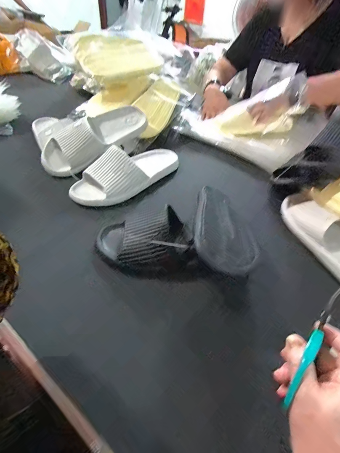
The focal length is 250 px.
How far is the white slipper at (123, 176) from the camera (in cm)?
56.7
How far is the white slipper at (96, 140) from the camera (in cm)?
60.4
